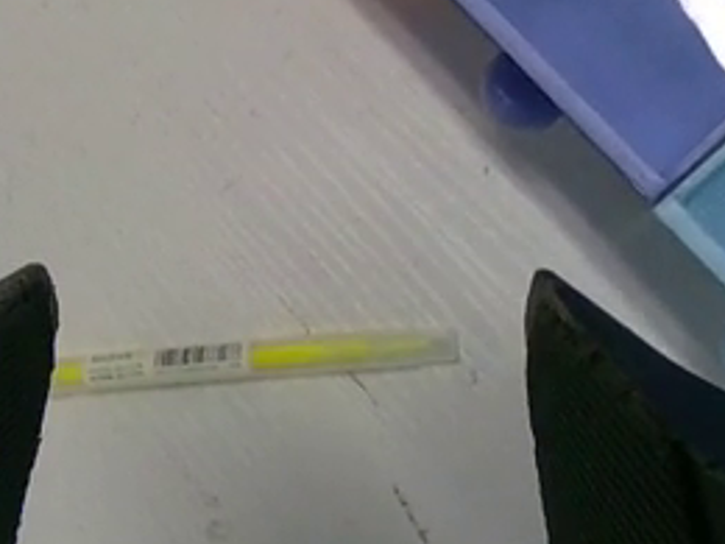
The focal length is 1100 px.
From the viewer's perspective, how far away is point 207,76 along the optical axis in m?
0.294

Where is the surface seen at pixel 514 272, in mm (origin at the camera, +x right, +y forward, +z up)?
(38, 275, 0)

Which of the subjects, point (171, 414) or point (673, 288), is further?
point (171, 414)

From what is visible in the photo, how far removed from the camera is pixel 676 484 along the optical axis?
0.287ft

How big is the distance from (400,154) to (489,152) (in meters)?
0.023

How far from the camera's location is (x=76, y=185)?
0.305 m

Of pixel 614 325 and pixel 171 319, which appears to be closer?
pixel 614 325

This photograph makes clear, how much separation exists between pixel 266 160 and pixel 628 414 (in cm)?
20.2

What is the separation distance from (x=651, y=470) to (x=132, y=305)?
0.226 metres

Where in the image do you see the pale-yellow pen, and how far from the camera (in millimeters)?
(246, 361), 293 millimeters

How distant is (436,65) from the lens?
10.96 inches

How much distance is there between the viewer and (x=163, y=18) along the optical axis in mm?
297

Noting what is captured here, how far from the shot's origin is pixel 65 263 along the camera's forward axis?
30.6cm

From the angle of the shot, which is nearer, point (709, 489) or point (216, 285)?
point (709, 489)

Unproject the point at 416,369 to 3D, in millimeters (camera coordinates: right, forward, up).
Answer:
(14, 282, -24)

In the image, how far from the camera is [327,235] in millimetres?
287

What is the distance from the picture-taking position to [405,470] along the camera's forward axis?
28.4 centimetres

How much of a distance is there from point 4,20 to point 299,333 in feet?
0.413
